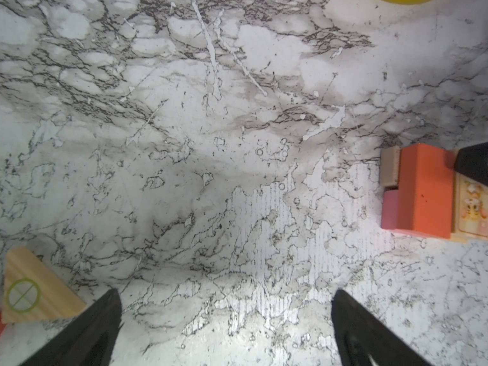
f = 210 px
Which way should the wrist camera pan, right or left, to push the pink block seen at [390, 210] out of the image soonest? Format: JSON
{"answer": "left"}
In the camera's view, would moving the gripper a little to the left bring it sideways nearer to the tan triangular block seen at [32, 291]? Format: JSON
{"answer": "yes"}
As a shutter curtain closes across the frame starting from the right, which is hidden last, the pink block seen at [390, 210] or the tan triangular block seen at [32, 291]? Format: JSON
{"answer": "the tan triangular block"}
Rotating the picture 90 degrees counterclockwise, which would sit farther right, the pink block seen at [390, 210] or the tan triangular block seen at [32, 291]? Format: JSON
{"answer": "the tan triangular block"}
